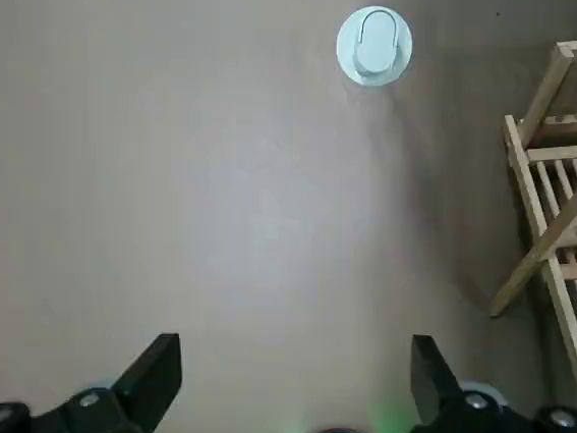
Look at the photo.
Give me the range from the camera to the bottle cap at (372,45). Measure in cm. 29.3 centimetres or so.
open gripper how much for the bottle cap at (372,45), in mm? The bottle cap at (372,45): about 61 millimetres.
